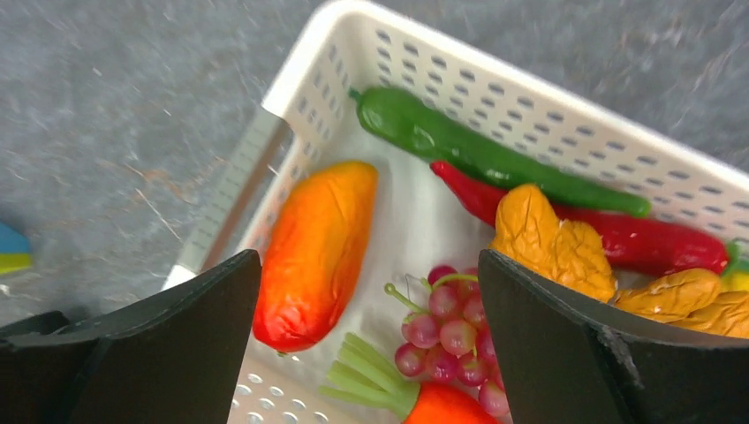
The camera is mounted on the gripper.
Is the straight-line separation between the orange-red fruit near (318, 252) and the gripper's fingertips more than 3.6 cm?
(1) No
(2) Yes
2
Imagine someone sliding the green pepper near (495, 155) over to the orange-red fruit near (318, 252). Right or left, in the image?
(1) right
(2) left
2
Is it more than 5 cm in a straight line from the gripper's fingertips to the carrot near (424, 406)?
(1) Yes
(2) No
1
